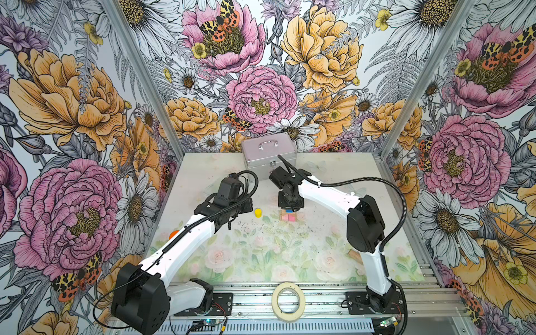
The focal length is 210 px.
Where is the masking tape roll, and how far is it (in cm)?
(298, 313), 70.8 cm
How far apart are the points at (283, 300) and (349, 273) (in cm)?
27.5
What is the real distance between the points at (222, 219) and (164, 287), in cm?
20.8
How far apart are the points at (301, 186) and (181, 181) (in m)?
0.722
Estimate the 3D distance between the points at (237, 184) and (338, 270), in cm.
54.4
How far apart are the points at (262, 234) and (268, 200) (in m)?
0.182
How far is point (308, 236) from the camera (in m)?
0.925
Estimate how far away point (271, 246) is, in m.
0.890
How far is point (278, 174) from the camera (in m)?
0.748
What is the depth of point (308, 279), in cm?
81.4
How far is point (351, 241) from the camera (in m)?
0.574
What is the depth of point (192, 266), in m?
0.832
